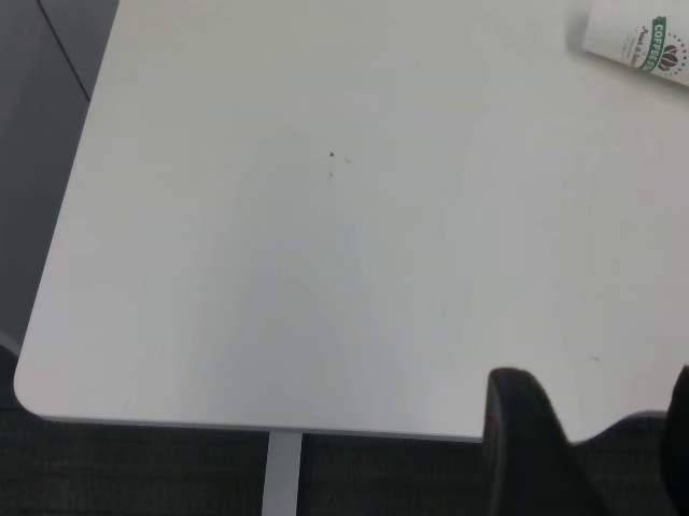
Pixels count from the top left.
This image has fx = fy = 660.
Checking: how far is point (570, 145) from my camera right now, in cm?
57.8 centimetres, roughly.

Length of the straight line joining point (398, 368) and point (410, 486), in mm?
About 799 millimetres apart.

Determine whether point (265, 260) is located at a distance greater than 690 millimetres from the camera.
Nope.

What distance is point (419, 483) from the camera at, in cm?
It's about 121.5 centimetres away.

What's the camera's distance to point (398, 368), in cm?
48.8 centimetres.

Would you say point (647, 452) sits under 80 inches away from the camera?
Yep.

